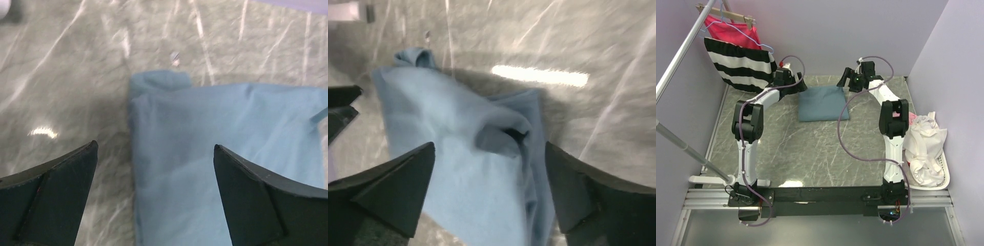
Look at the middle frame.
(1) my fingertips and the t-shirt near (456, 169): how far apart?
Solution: 11.4 cm
